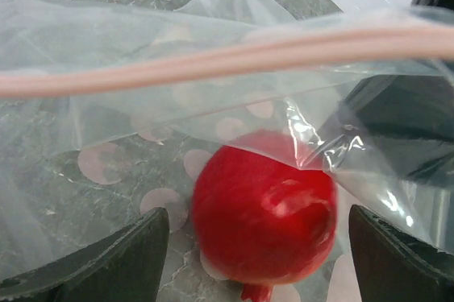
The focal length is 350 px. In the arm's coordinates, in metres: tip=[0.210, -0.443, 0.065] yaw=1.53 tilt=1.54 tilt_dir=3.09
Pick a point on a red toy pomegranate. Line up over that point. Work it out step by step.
Red toy pomegranate: at (264, 215)
Where the gripper would land: (258, 215)
Error right in the picture ≈ 0.000 m
Error up in the picture ≈ -0.003 m
Picture right, in the arm's axes = (cos(yaw), sin(yaw)) = (cos(1.53), sin(1.53)) = (0.041, 0.999)
Picture up, in the arm's axes = (-sin(yaw), cos(yaw)) = (-0.999, 0.041)
Move = error right × picture right + error up × picture up = 0.000 × (0.041, 0.999) + (-0.003) × (-0.999, 0.041) = (0.003, 0.000) m
New position = tip + move = (0.210, -0.443) + (0.003, 0.000) = (0.213, -0.443) m
Distance to move = √(0.003² + 0.000²) = 0.003 m
Lined up before the move (within 0.02 m)? 0.003 < 0.02, so yes
